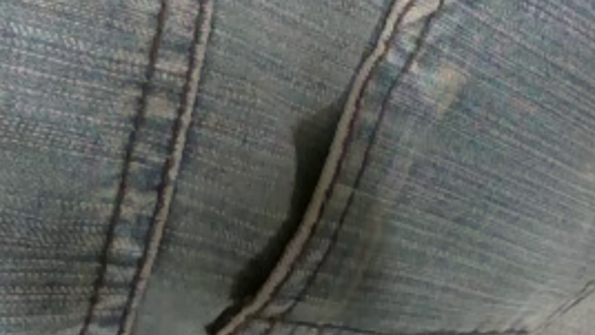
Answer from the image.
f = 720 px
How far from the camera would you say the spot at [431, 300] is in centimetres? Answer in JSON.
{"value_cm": 15.8}

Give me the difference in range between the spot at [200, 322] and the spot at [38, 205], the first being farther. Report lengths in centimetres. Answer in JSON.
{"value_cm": 2.6}

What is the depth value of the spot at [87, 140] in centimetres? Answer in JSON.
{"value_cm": 10.5}

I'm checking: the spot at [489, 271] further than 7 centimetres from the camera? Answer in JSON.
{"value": true}

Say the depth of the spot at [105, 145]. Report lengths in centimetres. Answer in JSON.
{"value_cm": 10.7}

